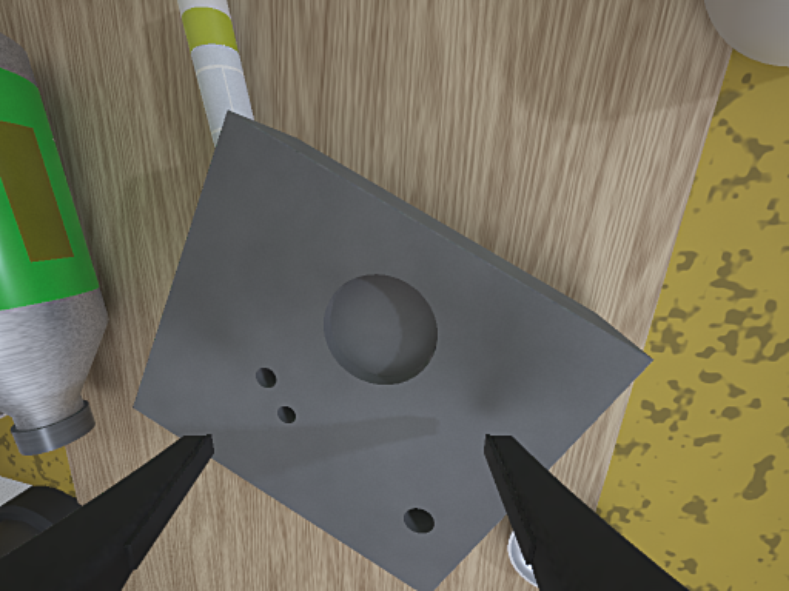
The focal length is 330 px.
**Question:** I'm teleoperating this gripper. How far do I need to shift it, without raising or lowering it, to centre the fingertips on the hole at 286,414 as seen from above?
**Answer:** About 0.035 meters

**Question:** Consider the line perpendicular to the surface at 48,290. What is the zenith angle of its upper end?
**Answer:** About 84°

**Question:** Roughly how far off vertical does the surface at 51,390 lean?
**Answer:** About 17°

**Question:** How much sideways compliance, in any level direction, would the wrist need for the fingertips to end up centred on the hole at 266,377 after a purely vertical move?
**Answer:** About 0.042 meters

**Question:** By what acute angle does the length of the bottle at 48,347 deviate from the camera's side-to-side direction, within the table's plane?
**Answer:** About 85°

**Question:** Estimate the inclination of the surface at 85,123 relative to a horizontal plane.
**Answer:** About 0°

